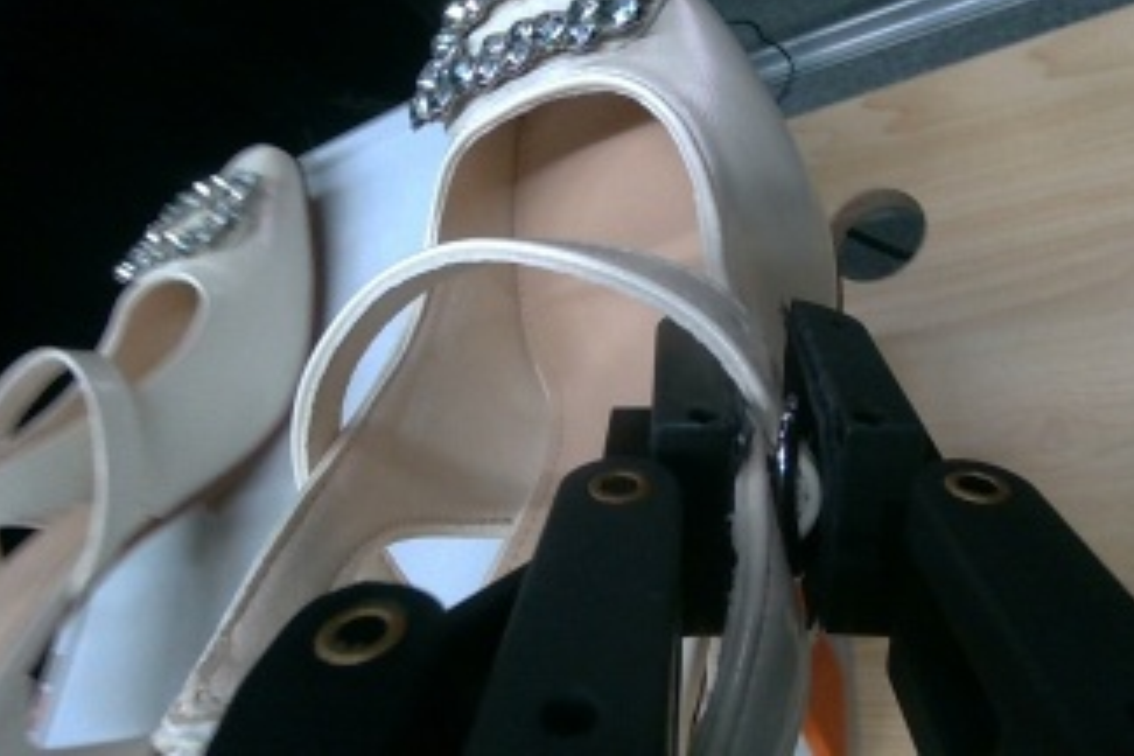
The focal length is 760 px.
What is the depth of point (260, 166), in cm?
27.3
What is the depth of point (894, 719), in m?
0.28
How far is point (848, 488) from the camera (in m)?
0.07
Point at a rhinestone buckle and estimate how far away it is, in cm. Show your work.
Position in the image: (201, 215)
Edges: (151, 268), (248, 171)
Size in pixels = √((248 − 151)² + (268 − 171)²) = 137 px
Physical size ≈ 4.5 cm
Depth = focal length × physical size ÷ size in pixels = 760 × 4.5 ÷ 137 = 25.0 cm
